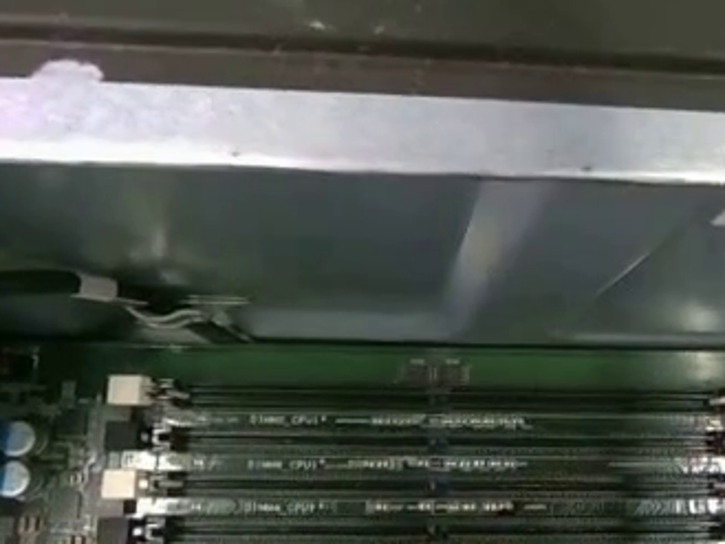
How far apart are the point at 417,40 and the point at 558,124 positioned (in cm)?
1.3

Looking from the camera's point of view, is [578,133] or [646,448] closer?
[578,133]

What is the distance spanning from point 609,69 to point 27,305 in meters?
0.147

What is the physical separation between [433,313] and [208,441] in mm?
65

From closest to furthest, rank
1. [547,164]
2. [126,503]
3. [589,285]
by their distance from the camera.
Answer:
[547,164] < [589,285] < [126,503]

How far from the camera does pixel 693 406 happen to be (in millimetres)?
209

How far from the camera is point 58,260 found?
16.2 centimetres

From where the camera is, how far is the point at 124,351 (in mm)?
216

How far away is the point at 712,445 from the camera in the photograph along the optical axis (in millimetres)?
206

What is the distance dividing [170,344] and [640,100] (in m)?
0.162

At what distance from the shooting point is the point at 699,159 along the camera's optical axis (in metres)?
0.070

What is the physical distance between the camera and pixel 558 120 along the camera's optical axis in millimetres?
71

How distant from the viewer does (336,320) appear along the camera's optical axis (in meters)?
0.197

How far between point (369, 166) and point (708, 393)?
0.552 ft

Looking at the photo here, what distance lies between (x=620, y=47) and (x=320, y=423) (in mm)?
154

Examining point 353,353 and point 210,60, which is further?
point 353,353

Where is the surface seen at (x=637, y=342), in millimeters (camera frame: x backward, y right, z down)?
(-205, 67, 17)

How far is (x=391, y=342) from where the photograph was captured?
21.3 centimetres

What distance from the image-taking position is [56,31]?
0.239ft

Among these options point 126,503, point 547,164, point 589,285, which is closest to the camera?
point 547,164

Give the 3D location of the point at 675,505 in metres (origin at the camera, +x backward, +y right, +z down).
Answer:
(-0.204, 0.076, 0.057)

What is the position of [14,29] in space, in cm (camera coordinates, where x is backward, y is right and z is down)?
(-7.3, -2.7, -1.9)

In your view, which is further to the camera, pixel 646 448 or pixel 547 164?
pixel 646 448
